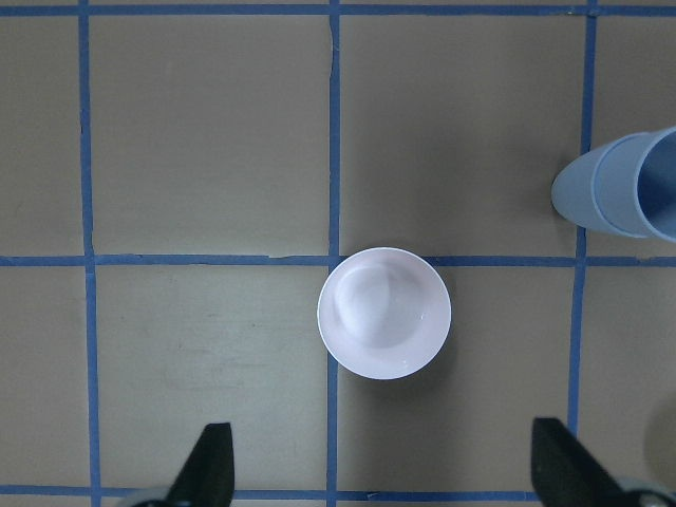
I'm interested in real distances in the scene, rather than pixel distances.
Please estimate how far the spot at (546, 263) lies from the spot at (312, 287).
230mm
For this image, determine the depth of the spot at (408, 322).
477mm
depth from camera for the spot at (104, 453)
495mm
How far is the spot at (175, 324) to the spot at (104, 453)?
153mm
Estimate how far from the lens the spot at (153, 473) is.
496mm
